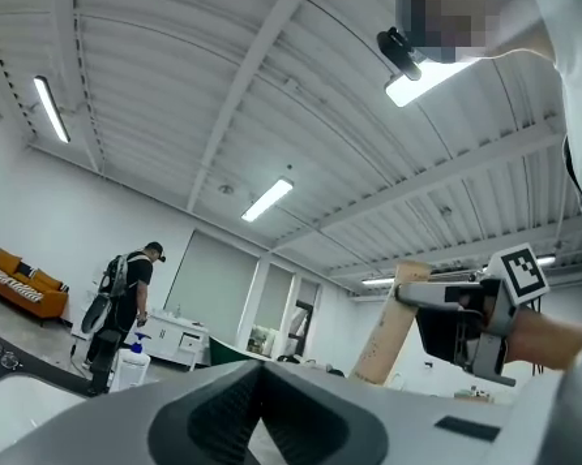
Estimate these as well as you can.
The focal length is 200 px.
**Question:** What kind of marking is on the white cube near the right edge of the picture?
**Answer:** A black and white square fiducial marker

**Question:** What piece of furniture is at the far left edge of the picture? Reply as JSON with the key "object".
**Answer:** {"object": "sofa"}

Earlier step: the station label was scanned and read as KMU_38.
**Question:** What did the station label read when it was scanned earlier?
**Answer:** The station label read KMU_38.

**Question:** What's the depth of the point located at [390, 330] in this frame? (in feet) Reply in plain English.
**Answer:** From the viewpoint of this photo, the point located at [390, 330] is 0.7 feet away.

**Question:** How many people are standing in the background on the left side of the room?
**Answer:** There is one person standing there.

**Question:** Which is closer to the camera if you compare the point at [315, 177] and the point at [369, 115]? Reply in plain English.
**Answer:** Of the point at [369, 115] and the point at [315, 177], the one nearer the lens is the point at [369, 115].

